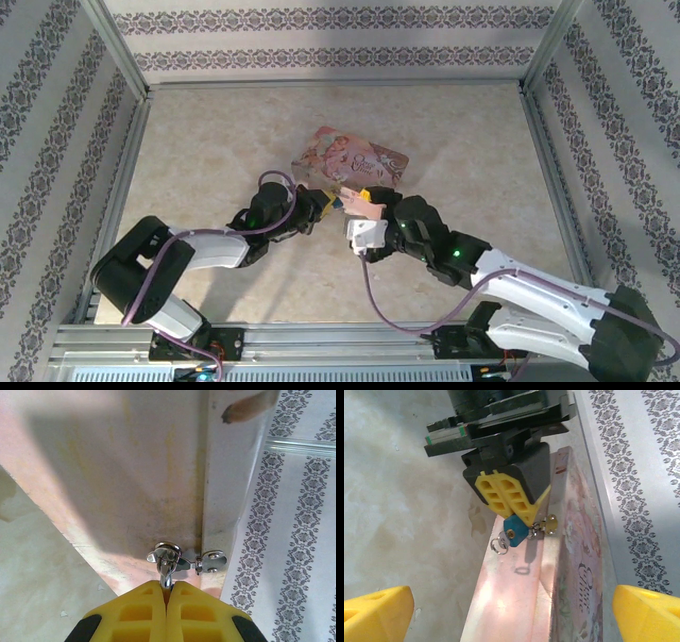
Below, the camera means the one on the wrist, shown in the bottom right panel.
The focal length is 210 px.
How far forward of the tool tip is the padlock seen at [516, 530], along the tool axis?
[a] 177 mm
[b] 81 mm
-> [b] 81 mm
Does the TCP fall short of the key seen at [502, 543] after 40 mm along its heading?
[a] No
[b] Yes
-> [b] Yes
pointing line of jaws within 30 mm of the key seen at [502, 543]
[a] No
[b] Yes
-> [b] Yes
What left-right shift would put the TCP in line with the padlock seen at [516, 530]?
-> 3 mm to the right
